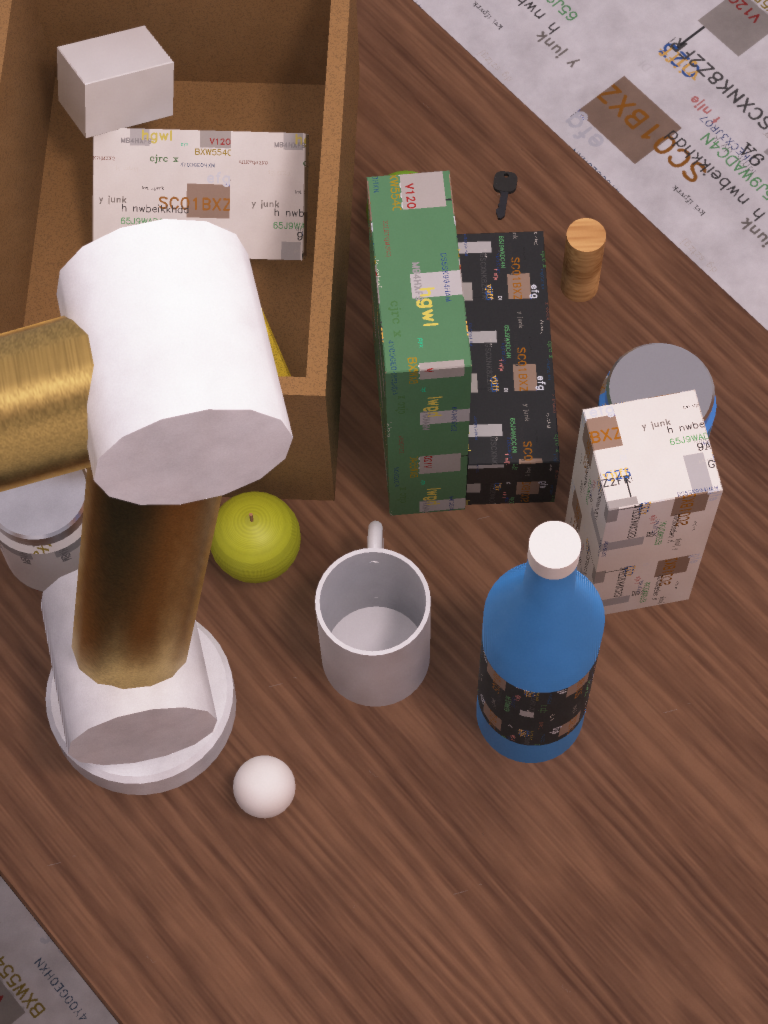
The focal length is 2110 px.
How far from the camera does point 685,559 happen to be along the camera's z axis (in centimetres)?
145.1

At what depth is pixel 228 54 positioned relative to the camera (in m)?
1.677

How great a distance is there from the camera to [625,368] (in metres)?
1.493

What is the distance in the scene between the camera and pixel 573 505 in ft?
4.885

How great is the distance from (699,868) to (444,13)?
163.7cm

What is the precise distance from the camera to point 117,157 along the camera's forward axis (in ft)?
5.253

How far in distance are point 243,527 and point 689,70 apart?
1487 millimetres

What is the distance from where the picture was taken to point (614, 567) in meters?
1.440

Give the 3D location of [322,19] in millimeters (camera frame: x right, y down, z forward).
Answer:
(-47, -380, 1630)

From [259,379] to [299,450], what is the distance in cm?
46.1

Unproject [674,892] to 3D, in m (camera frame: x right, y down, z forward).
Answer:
(0.198, 0.259, 1.440)

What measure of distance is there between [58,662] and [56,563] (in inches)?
4.49

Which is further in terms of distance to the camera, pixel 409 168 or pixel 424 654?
pixel 409 168

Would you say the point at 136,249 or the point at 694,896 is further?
the point at 694,896

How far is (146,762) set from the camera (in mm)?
1446

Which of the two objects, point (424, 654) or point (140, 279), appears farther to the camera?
point (424, 654)

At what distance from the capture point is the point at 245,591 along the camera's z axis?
1.534m
